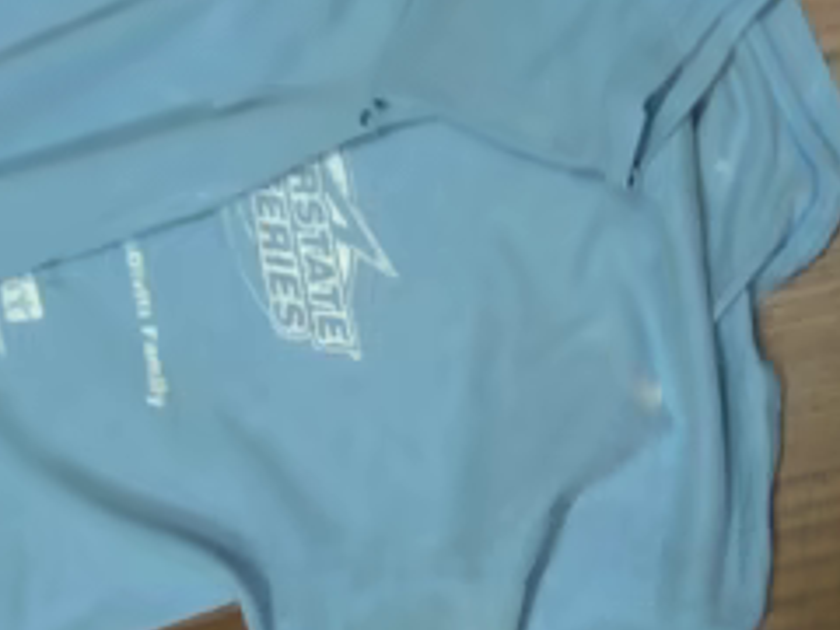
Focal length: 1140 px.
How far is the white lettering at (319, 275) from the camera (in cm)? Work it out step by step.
Physical size ≈ 7.3 cm
Edges: (281, 184), (354, 358)
Apparent size = √((354 - 281)² + (358 - 184)²) = 189 px
Distance from the camera = focal length × physical size / apparent size = 1140 × 7.3 / 189 = 44.0 cm
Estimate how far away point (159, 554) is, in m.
0.45
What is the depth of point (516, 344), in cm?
40.8
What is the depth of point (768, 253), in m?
0.38
